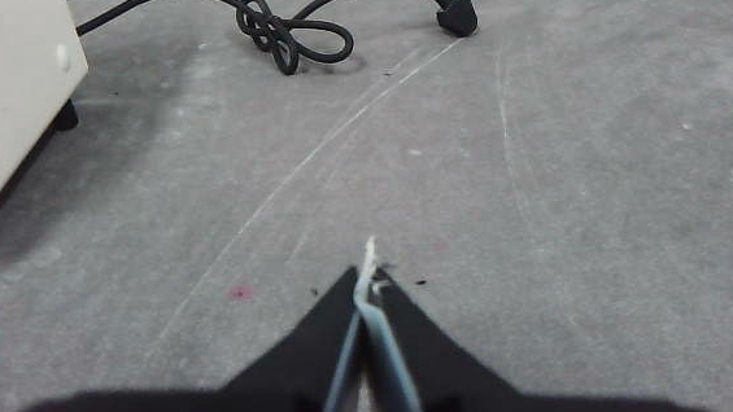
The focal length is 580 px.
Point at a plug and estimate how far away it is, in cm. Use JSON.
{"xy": [458, 17], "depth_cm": 53.3}
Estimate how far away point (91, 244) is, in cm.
32.0
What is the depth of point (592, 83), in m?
0.450
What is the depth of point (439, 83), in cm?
46.5
